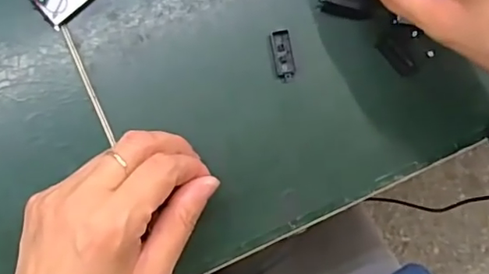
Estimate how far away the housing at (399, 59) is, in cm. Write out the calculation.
Edges: (382, 38), (414, 73)
Actual span ≈ 3.0 cm
Span in pixels = √((414 - 382)² + (73 - 38)²) = 47 px
Focal length ≈ 530 px
Distance from the camera = focal length × actual span / span in pixels = 530 × 3.0 / 47 = 33.8 cm
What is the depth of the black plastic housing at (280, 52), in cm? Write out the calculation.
Edges: (277, 30), (287, 80)
Actual span ≈ 3.2 cm
Span in pixels = √((287 - 277)² + (80 - 30)²) = 51 px
Distance from the camera = focal length × actual span / span in pixels = 530 × 3.2 / 51 = 33.3 cm
